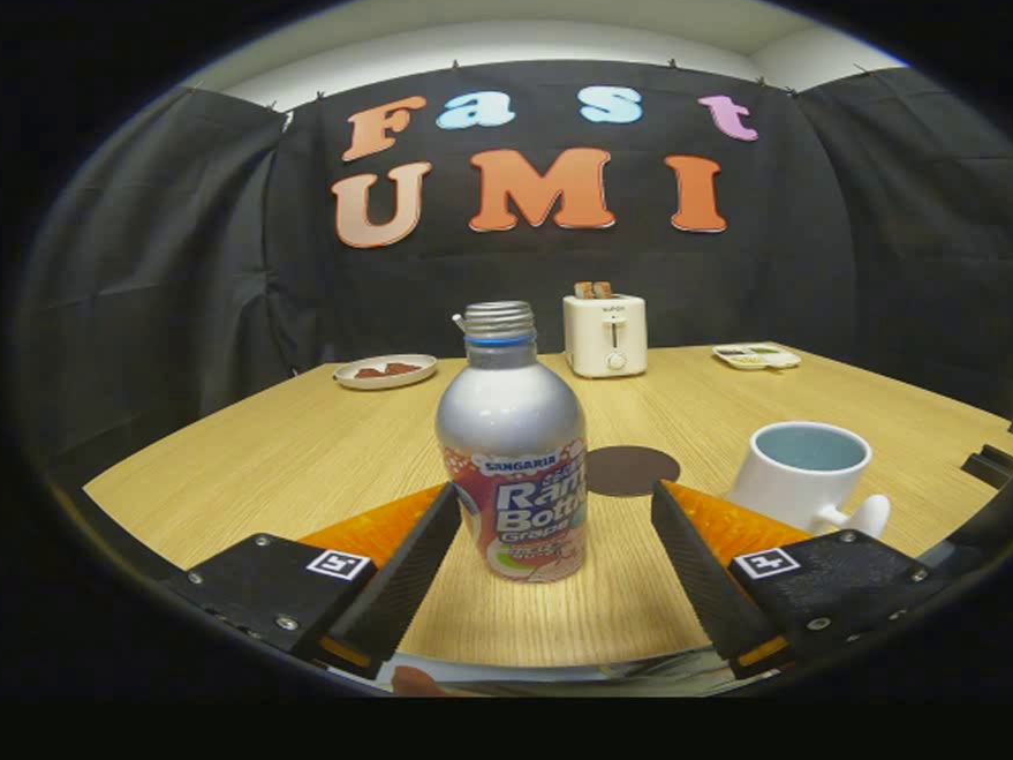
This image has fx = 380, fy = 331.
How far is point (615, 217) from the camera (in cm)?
80.5
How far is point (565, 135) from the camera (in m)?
0.757
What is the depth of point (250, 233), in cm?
77.4
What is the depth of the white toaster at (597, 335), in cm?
63.0
